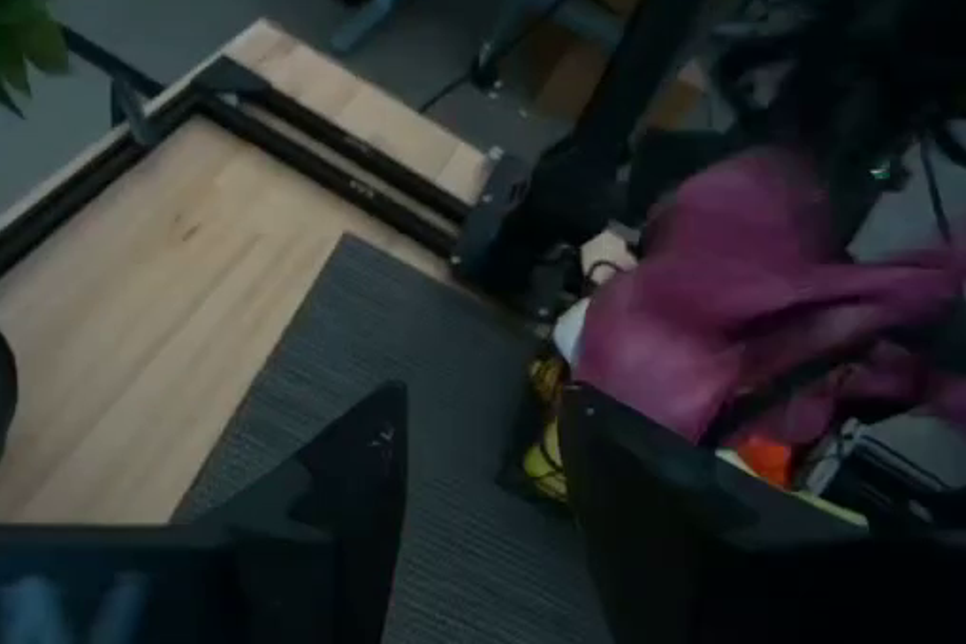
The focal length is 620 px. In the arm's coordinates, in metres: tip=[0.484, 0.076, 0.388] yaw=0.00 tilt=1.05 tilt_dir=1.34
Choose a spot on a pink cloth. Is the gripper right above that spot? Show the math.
Pink cloth: pixel (689, 352)
Spot straight below the gripper: below the picture
Offset right in the picture ≈ 0.142 m
Offset up in the picture ≈ 0.098 m
Picture right, in the arm's axes = (cos(yaw), sin(yaw)) = (cos(0.00), sin(0.00)) = (1.000, 0.000)
Picture up, in the arm's axes = (-sin(yaw), cos(yaw)) = (0.000, 1.000)
Move = offset right × picture right + offset up × picture up = 0.142 × (1.000, 0.000) + 0.098 × (0.000, 1.000) = (0.142, 0.098) m
Goal = tip + move = (0.484, 0.076) + (0.142, 0.098) = (0.626, 0.174) m
Length of the move = √(0.142² + 0.098²) = 0.173 m
Lined up (within 0.02 m)? 0.173 ≥ 0.02, so no
